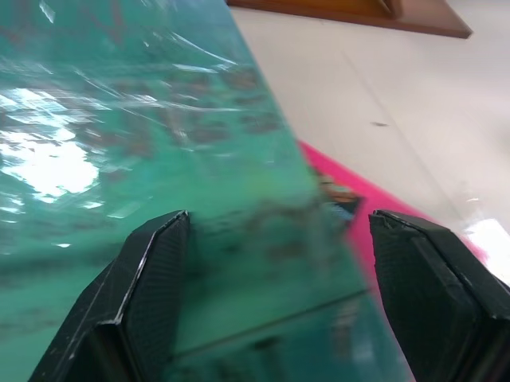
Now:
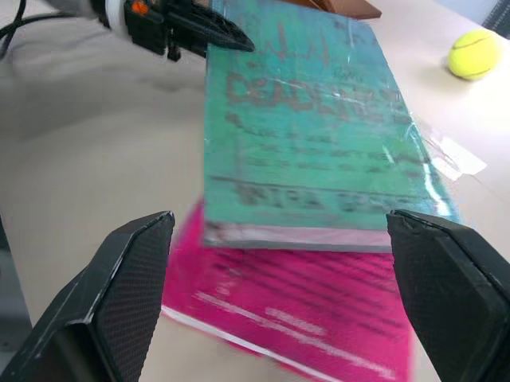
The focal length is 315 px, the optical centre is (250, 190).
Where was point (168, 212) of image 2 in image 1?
on the gripper
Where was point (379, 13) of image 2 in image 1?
[474, 30]
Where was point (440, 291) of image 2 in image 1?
on the gripper
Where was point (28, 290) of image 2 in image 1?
out of view
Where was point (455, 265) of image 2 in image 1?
on the gripper
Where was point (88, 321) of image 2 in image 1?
on the gripper
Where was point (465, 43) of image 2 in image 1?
out of view
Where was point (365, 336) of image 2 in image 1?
out of view
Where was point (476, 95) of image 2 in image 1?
out of view
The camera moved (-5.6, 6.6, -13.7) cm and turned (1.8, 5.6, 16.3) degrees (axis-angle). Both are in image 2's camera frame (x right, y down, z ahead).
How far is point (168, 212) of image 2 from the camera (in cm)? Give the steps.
In image 1: it moves with the camera, so can't triangulate
Depth by eye ≈ 9.7 cm
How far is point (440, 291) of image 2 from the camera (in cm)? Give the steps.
In image 1: it moves with the camera, so can't triangulate
Depth by eye ≈ 6.9 cm
